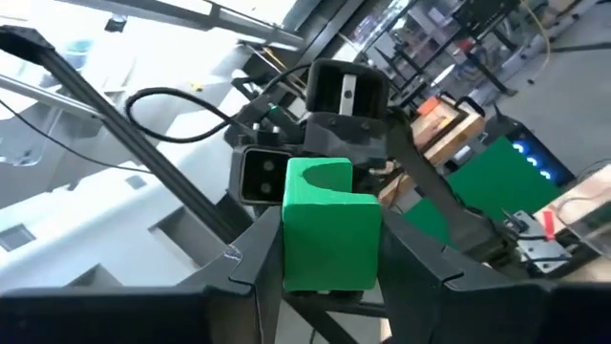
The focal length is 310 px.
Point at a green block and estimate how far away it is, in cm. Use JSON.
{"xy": [331, 216], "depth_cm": 9.4}
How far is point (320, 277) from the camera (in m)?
0.098
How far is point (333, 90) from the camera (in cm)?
24.0
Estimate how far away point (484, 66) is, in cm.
355.7
